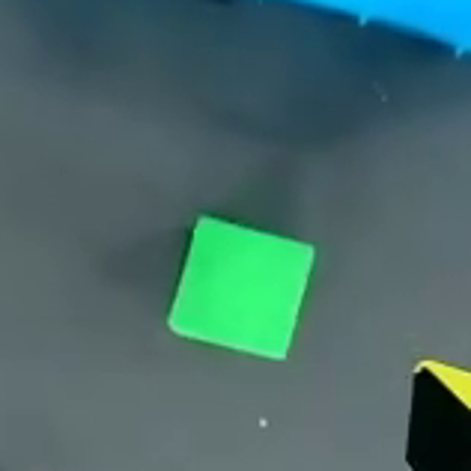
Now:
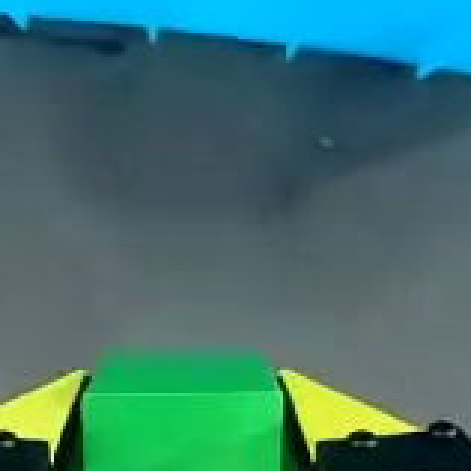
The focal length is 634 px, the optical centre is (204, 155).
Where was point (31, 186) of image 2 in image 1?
[136, 101]
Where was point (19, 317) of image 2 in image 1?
[111, 209]
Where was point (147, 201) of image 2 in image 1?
[232, 124]
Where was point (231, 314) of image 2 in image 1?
[290, 224]
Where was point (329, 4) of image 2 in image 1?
out of view
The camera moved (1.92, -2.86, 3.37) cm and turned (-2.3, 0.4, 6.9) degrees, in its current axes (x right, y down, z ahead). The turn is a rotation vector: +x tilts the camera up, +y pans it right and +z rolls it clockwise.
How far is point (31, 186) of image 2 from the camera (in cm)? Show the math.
Same point in image 1: (136, 101)
Lens distortion: small
With the camera's turn undone = (136, 101) rotated by (2.3, -0.4, -6.9) degrees = (124, 84)
Shift in y = 84 − 186 = -102 px
Pixels from centre = 84 − 155 = -71 px
Depth = (focal length × move down − pixels from centre × move ahead) / shift = (634 × (-2.86) − (-71) × 3.37) / (-102) = (-1813.24 − (-239.27)) / (-102) = -1573.97 / (-102) = 15.4 cm
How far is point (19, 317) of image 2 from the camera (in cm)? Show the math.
Same point in image 1: (111, 209)
Lens distortion: too large to triangulate
Estimated depth ≈ 14.8 cm
